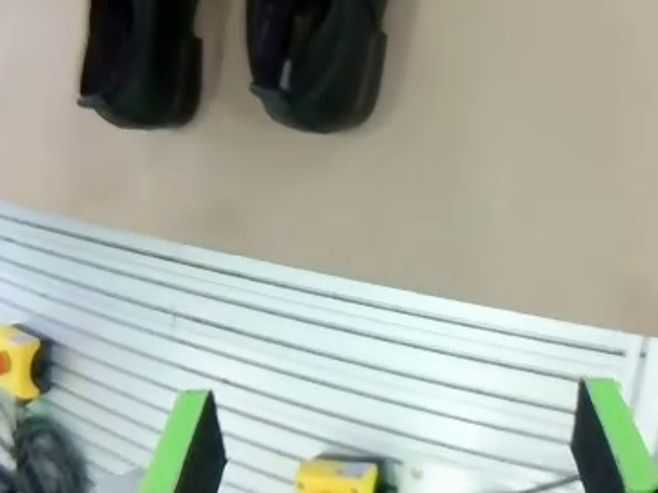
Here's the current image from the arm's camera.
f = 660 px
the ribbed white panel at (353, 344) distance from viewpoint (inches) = 25.1
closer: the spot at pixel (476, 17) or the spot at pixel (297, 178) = spot at pixel (476, 17)
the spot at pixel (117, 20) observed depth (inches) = 18.8
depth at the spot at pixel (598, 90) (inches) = 15.5
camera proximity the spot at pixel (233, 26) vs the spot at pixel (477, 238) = spot at pixel (477, 238)
